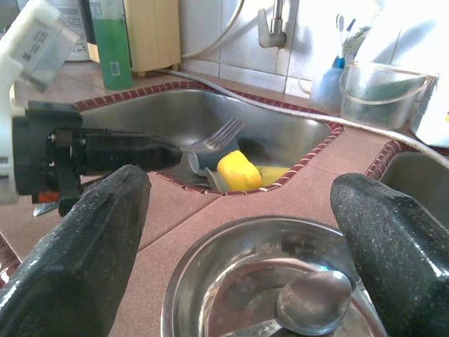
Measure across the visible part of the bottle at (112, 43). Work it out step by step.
True span ≈ 5.8 cm
Opposite edges: (98, 46), (127, 41)
Span in the image = sqrt((127 - 98)^2 + (46 - 41)^2) = 29 px
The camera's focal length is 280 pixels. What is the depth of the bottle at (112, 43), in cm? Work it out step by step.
Distance = focal length * true span / span in the image = 280 * 5.8 / 29 = 56.0 cm
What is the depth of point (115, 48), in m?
0.554
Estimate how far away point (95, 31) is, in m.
0.545
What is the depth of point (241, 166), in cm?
45.4
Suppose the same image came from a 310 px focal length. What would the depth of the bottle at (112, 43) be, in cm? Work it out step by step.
Distance = focal length * true span / span in the image = 310 * 5.8 / 29 = 62.0 cm
